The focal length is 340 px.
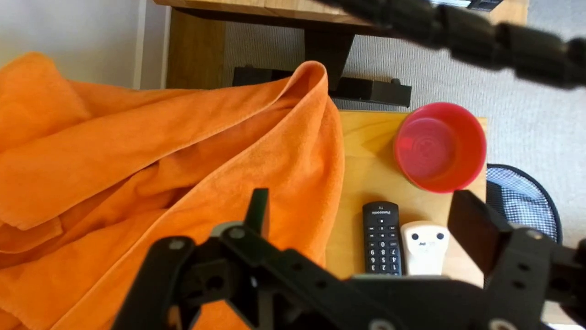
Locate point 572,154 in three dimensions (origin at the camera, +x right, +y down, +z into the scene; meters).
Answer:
(0.995, -0.043, 1.208)

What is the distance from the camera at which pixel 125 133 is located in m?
0.48

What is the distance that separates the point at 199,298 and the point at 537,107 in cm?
145.0

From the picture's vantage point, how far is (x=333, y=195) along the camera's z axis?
47.1cm

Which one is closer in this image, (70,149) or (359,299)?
(359,299)

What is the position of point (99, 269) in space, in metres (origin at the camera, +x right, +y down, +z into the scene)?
(-0.265, 0.140, 0.456)

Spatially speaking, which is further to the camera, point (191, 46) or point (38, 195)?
point (191, 46)

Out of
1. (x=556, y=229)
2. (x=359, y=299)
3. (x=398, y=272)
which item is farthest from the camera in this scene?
(x=556, y=229)

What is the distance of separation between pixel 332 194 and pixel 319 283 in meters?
0.39

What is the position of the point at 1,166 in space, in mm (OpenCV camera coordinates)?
(-399, 0, 458)

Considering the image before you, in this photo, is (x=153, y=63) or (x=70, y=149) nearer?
(x=70, y=149)

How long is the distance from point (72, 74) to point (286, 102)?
2.233ft

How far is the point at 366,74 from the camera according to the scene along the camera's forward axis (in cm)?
125.0

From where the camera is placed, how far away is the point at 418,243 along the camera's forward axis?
450 mm

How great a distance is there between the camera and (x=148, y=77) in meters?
1.22

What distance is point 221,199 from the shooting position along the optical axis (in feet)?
1.58

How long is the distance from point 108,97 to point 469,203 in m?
0.52

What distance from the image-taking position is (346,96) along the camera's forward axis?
117.8cm

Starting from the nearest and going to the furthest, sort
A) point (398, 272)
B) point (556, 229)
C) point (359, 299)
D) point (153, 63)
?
point (359, 299) < point (398, 272) < point (556, 229) < point (153, 63)

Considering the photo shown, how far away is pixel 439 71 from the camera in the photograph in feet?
4.04

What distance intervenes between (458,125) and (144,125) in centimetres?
44.4

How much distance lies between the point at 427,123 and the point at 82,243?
0.51 metres

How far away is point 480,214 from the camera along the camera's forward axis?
135 millimetres
